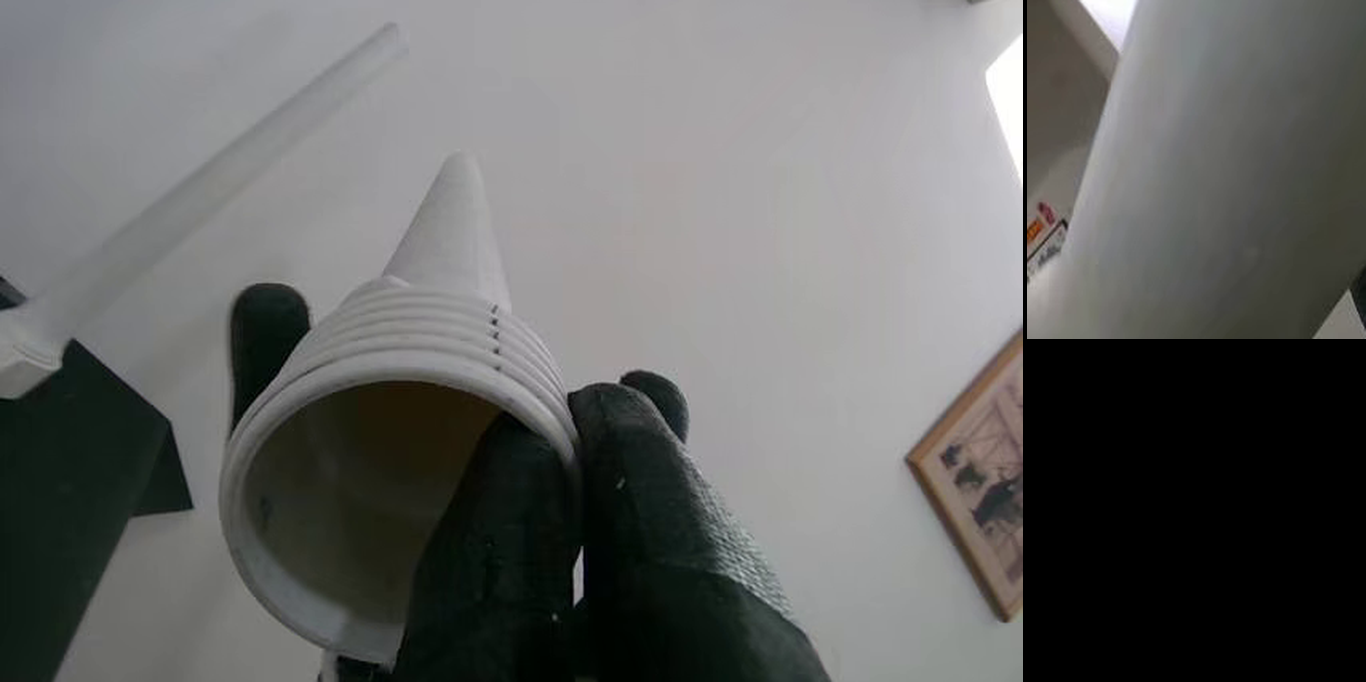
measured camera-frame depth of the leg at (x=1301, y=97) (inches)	2.3
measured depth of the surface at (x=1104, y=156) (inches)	2.7
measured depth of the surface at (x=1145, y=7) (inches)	2.5
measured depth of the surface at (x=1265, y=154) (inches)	2.4
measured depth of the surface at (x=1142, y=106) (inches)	2.5
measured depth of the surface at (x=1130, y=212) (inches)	2.6
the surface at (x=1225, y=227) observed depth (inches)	2.5
